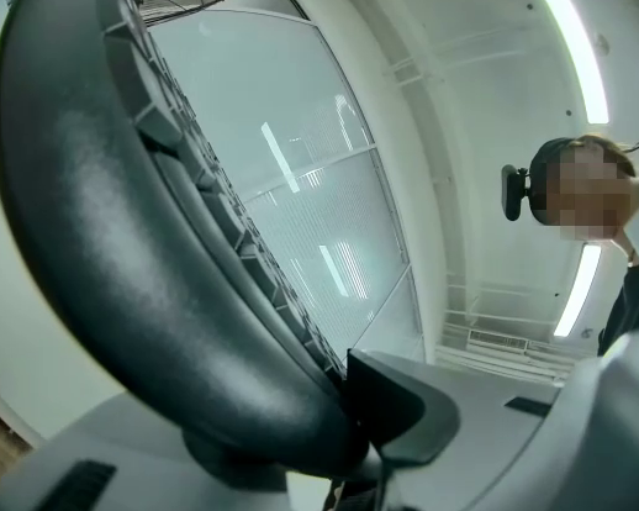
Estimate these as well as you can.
Can you tell how far the point at (401,112) is from the camera?
1.48 m

Can you tell how far the point at (358,184) is from the camera?
1.13 m

Can you tell how far the point at (437,178) is from the camera?
1.75 m

Can you tell how far the point at (416,294) is from the camera?
1.69 m

Can you tell how far the point at (371,326) is from the camera?
1.23 m

Can you tell how far the point at (478,179) is from the camera?
1.45 m

